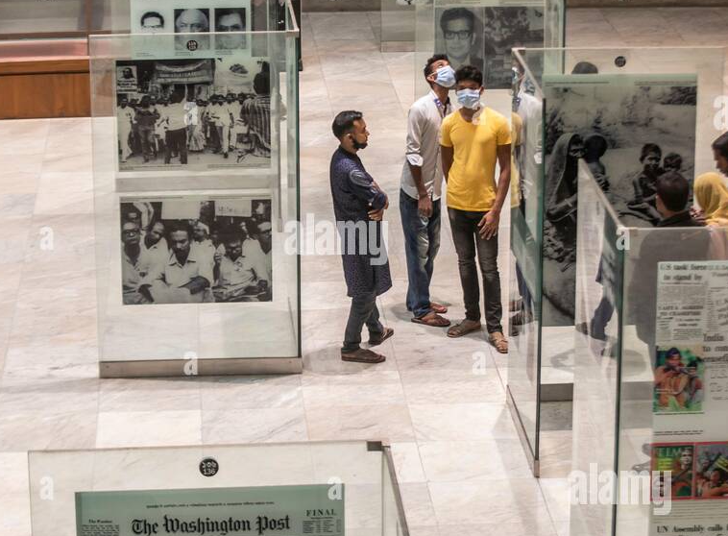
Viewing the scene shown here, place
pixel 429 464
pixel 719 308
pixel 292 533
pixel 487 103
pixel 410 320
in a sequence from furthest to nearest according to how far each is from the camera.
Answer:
pixel 487 103 > pixel 410 320 > pixel 429 464 > pixel 719 308 > pixel 292 533

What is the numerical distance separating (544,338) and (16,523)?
11.5 feet

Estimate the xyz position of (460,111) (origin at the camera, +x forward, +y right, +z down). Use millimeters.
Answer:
(12879, 638, -1032)

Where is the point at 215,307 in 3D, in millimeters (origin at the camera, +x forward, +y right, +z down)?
(12915, -987, 265)

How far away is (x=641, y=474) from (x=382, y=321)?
4964 millimetres

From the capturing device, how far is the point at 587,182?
32.5 ft

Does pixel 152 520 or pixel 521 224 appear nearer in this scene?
pixel 152 520

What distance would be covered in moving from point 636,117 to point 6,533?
441 cm

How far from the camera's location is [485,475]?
1142 cm

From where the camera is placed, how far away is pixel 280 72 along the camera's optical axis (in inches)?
496

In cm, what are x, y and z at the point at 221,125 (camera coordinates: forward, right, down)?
(1248, -92, -92)

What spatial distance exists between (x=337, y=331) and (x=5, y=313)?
244cm

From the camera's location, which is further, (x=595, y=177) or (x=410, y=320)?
(x=410, y=320)

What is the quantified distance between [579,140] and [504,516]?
228cm

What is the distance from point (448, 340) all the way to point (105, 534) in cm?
658

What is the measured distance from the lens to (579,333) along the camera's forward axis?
32.1 ft

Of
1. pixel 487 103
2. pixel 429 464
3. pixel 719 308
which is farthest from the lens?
pixel 487 103

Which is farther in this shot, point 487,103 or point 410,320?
point 487,103

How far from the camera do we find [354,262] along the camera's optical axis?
12.7 m

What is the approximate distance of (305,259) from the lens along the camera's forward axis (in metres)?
15.0

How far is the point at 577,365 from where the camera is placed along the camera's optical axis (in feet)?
32.9

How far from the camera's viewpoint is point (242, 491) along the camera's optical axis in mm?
7004

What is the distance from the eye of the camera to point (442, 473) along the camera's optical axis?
11443 mm
